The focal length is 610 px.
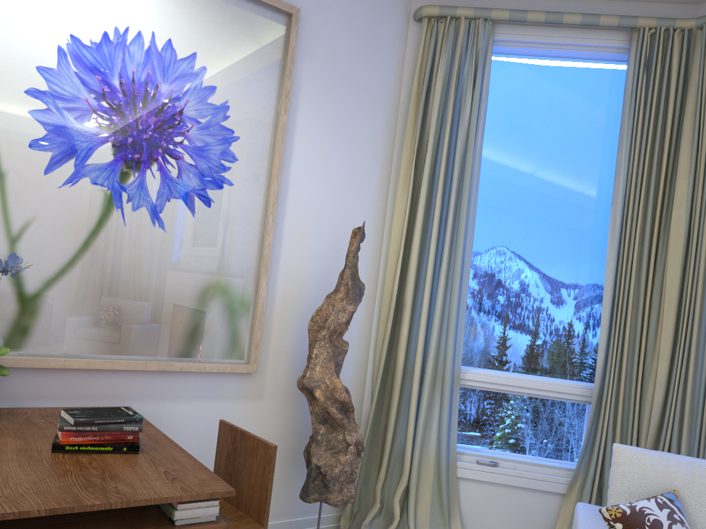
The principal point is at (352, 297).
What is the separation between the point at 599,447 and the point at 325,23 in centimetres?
212

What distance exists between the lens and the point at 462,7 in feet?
8.76

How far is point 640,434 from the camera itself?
2561 mm

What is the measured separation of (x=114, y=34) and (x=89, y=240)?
2.29ft

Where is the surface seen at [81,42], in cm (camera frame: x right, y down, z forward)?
(-89, -84, 200)

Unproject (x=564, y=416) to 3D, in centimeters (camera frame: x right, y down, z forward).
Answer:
(93, 52, 269)

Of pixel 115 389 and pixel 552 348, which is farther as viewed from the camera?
pixel 552 348

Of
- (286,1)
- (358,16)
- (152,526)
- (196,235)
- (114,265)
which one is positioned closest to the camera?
(152,526)

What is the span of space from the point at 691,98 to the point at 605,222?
0.60m

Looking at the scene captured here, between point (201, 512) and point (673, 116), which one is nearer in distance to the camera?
point (201, 512)

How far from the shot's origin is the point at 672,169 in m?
2.59

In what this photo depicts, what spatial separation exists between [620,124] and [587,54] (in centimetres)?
37

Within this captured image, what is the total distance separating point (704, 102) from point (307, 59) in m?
1.63

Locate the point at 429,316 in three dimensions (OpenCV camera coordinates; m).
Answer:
(0.34, 0.09, 2.72)

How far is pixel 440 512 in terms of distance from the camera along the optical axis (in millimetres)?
2669

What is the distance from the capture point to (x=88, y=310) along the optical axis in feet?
6.80

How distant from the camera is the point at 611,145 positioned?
273 centimetres

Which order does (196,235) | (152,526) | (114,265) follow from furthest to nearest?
(196,235), (114,265), (152,526)

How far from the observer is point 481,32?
8.77 feet

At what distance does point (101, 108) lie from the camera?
2048 millimetres

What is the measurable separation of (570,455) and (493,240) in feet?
3.32

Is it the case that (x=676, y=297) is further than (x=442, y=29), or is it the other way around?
(x=442, y=29)

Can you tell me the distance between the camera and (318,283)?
2606mm
